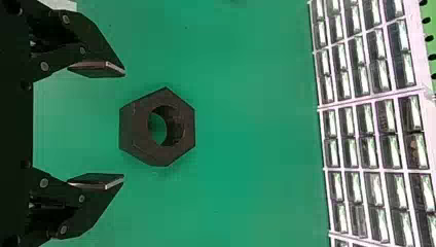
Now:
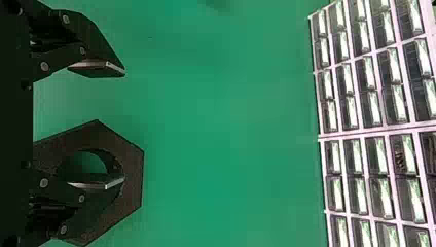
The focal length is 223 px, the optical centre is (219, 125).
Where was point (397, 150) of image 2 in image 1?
[381, 114]
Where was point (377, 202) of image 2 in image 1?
[365, 156]
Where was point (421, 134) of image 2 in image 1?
[400, 99]
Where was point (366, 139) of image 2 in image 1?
[357, 106]
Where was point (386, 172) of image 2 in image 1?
[372, 132]
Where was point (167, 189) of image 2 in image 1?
[205, 142]
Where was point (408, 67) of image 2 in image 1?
[391, 44]
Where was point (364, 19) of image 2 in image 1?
[356, 3]
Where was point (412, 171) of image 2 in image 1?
[392, 129]
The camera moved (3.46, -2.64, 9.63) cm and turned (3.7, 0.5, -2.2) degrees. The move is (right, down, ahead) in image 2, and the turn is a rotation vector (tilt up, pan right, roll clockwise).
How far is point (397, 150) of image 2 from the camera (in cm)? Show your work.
Same point in image 1: (381, 114)
Lens distortion: small
With the camera's turn undone = (381, 114) rotated by (-3.7, -0.5, 2.2) degrees = (378, 135)
Disparity in x = 378 − 397 = -19 px
Pixels from centre = 378 − 219 = 159 px
Depth = (focal length × move right − pixels from centre × move ahead) ÷ disparity = (223 × 3.46 − 159 × 9.63) ÷ (-19) = (771.58 − 1531.17) ÷ (-19) = -759.59 ÷ (-19) = 40.0 cm
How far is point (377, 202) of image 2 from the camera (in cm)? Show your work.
Same point in image 1: (365, 156)
Lens distortion: small
With the camera's turn undone = (365, 156) rotated by (-3.7, -0.5, 2.2) degrees = (362, 176)
Disparity in y = 176 − 202 = -26 px
Pixels from centre = 176 − 125 = 51 px
Depth = (focal length × move down − pixels from centre × move ahead) ÷ disparity = (223 × (-2.64) − 51 × 9.63) ÷ (-26) = (-588.72 − 491.13) ÷ (-26) = -1079.85 ÷ (-26) = 41.5 cm
